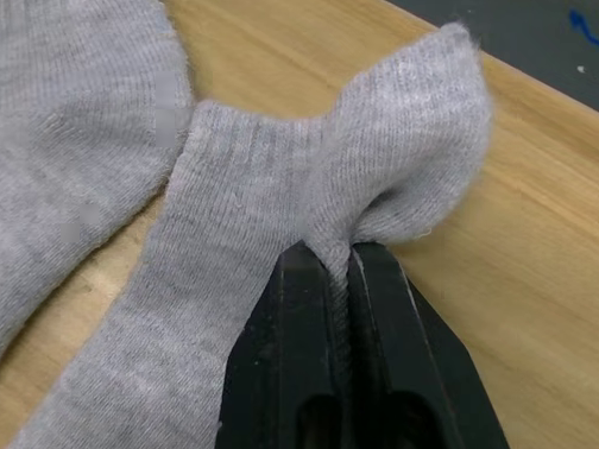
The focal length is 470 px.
Prompt: Please give distance of the spot at (262, 100) from the spot at (323, 265). I need it in mm. Just the number.
Response: 57

Prompt: Tell me which of the spot at (338, 30) and the spot at (416, 151) is more distant from the lens.
Response: spot at (338, 30)

Prompt: What's the camera's distance to the spot at (323, 265)? I need it in mm. Just the number.
Response: 84

Prompt: Is the gap between the camera and the spot at (137, 50) smaller than 200mm?
Response: Yes.

Prompt: Between the spot at (262, 100) and the spot at (205, 159), which is nearer the lens?
Response: spot at (205, 159)

Prompt: what is distance of the spot at (585, 159) to the camera
I need it in mm. Just the number.
Response: 120

